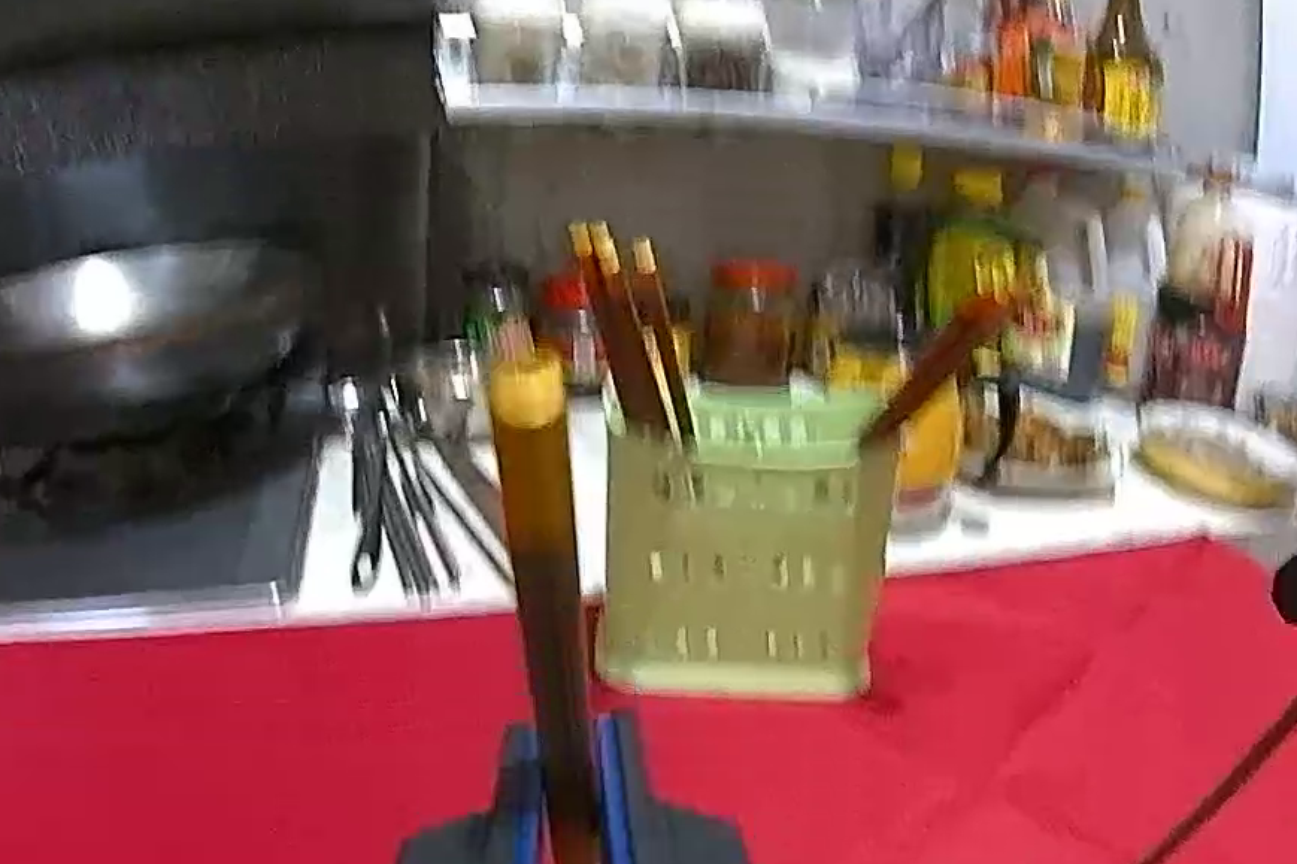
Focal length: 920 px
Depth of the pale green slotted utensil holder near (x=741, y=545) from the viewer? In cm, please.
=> ~41.2 centimeters
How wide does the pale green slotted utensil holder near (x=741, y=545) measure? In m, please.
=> ~0.130 meters
